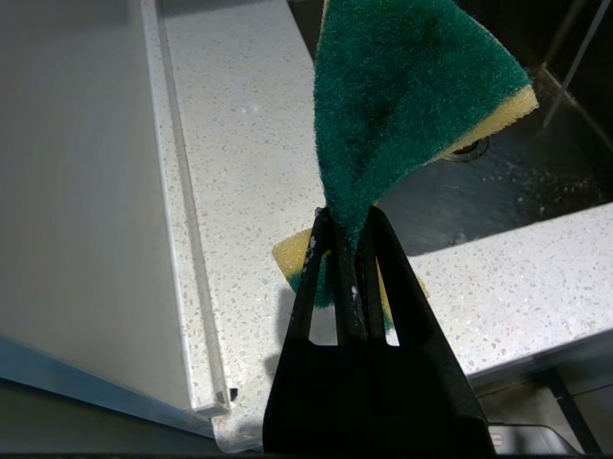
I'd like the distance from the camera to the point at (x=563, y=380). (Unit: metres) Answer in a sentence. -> Along the camera's viewing axis, the point at (x=563, y=380) is 0.942 metres out.
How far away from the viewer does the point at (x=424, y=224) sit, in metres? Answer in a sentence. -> In this image, the depth of the point at (x=424, y=224) is roughly 0.619 metres.
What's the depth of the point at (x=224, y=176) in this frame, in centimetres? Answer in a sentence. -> Looking through the camera, the point at (x=224, y=176) is about 40.5 centimetres away.
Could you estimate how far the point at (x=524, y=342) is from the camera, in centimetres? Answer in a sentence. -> From where the picture was taken, the point at (x=524, y=342) is about 31.5 centimetres away.
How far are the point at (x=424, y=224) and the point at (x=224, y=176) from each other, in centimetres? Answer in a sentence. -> Between the point at (x=424, y=224) and the point at (x=224, y=176), the distance is 33.5 centimetres.
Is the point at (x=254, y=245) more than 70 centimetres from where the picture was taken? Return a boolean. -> false
